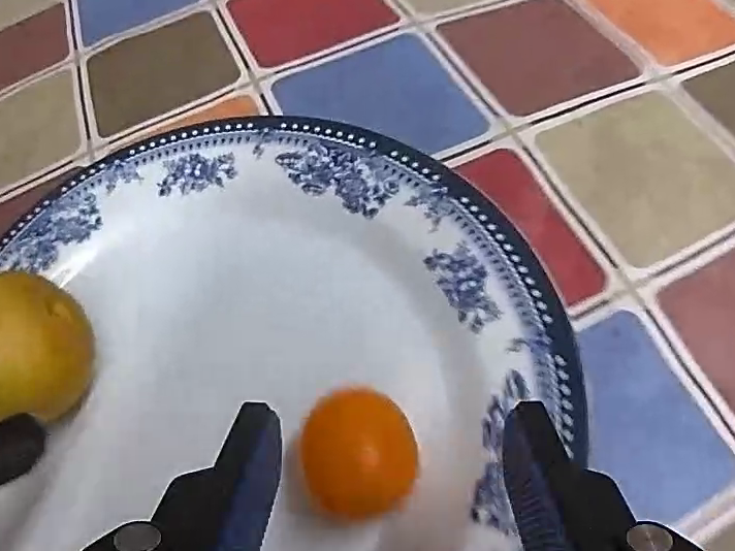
Is the orange more than 2 inches wide, edge to edge? Answer: No.
How far is the orange from where the picture was taken? Answer: Approx. 5.8 inches.
Work out how far the pear is from the camera's viewpoint. Answer: Approx. 6.0 inches.
